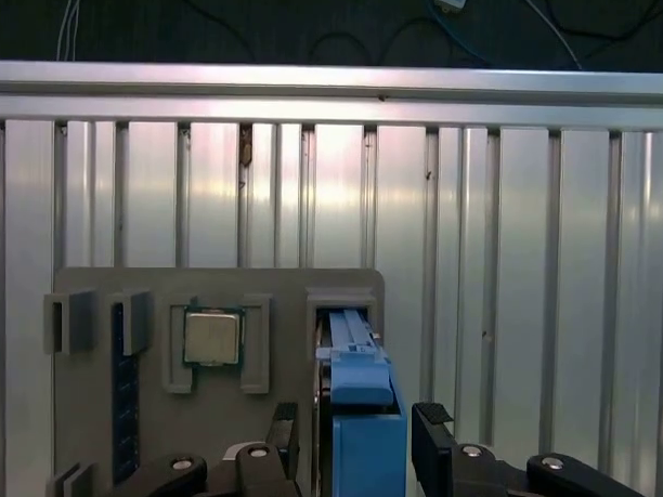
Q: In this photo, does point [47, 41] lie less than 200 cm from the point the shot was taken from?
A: yes
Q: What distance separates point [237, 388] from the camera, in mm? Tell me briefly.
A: The range from the camera to point [237, 388] is 267 mm.
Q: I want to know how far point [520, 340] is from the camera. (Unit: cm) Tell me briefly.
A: The camera is separated from point [520, 340] by 27.8 cm.
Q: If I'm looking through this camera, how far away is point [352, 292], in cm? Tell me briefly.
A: Point [352, 292] is at a depth of 25.8 cm.
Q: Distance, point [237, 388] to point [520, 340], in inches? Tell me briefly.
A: From point [237, 388] to point [520, 340] it is 7.2 in.
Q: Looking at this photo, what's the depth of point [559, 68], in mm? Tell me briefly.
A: From where the picture was taken, point [559, 68] is about 1117 mm away.
